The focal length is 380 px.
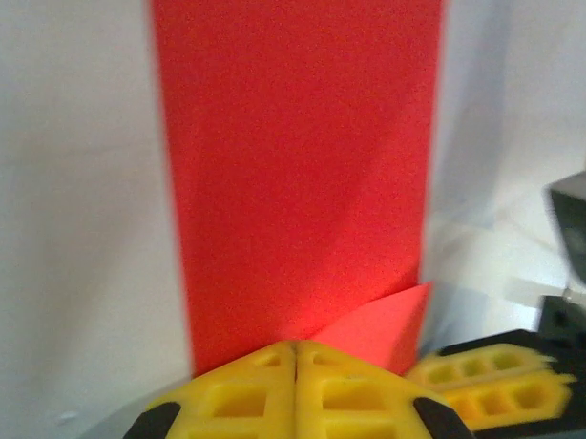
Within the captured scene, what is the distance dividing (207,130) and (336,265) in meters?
0.057

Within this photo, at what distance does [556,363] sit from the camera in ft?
0.434

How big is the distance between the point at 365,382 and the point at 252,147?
5.2 centimetres

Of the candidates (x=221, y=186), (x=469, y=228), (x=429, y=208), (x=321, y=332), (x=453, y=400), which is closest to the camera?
(x=221, y=186)

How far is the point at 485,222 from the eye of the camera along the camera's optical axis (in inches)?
8.19

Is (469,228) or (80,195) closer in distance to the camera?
(80,195)

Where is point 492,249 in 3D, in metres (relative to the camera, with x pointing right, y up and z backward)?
(0.122, -0.018, -0.228)

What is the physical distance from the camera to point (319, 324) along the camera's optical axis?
0.357 feet

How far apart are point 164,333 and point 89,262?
2.1 centimetres

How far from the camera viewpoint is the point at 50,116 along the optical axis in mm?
53

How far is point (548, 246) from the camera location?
1.219ft

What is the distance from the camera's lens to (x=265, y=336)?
0.093m

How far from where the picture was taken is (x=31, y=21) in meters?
0.050

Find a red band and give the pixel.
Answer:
[290, 155]

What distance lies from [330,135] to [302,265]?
1.39 inches

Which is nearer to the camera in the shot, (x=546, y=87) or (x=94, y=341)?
(x=94, y=341)

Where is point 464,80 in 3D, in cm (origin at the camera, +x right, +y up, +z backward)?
(7.2, 5.8, -15.6)

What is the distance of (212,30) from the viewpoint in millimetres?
69
